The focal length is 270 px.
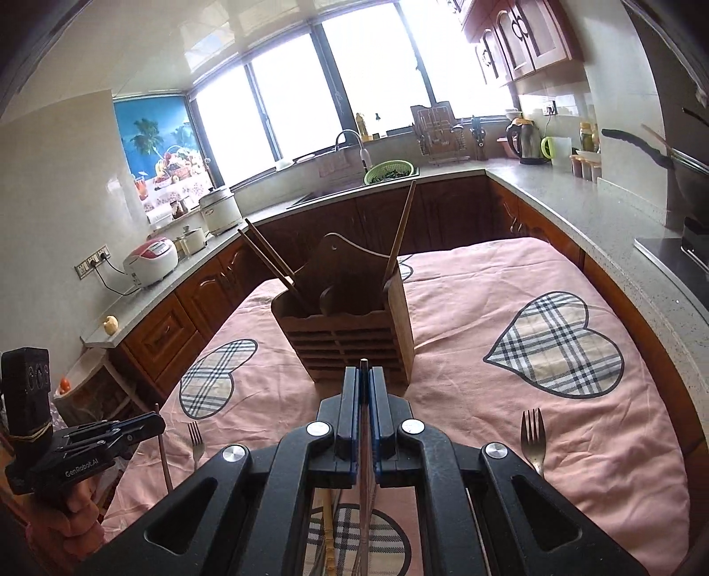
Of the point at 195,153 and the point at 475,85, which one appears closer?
the point at 475,85

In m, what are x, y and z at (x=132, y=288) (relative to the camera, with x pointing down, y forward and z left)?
(-0.086, 1.145, 1.283)

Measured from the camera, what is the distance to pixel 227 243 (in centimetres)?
134.5

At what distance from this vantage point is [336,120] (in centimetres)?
165.8

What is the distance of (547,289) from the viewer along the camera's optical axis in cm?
35.9

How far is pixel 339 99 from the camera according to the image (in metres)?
1.55

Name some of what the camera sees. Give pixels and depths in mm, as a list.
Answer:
- fork [531,432]: 206 mm
- wooden utensil holder [349,336]: 291 mm

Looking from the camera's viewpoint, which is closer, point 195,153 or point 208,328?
point 208,328

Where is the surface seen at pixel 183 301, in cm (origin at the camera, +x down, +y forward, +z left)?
(-1.2, 104.5, 79.2)

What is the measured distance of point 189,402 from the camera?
38.1 cm

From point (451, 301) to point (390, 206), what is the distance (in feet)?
3.33

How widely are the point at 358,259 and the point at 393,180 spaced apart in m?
1.13

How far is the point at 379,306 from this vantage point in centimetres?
29.5

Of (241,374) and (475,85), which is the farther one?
(475,85)

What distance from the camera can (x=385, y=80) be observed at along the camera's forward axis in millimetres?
1433

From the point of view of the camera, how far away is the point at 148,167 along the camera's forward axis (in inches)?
52.00

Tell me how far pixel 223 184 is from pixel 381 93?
59.34 inches
